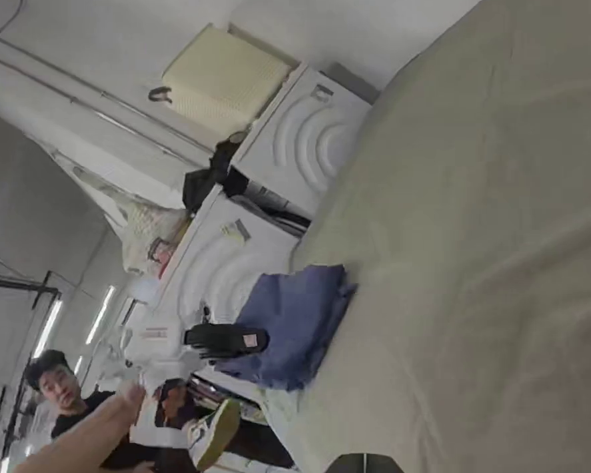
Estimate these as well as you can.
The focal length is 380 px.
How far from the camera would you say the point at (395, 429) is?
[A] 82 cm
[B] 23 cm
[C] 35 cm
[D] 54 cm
[B] 23 cm
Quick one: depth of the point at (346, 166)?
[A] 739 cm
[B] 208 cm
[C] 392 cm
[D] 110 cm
[D] 110 cm
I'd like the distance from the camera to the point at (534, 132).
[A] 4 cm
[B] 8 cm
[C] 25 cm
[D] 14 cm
[C] 25 cm
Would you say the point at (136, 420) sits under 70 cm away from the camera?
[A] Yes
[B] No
[A] Yes
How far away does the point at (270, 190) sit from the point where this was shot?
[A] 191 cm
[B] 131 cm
[B] 131 cm
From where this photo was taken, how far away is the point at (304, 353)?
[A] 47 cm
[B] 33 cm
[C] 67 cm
[A] 47 cm
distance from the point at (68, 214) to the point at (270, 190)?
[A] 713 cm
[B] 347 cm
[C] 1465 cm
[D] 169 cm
[A] 713 cm
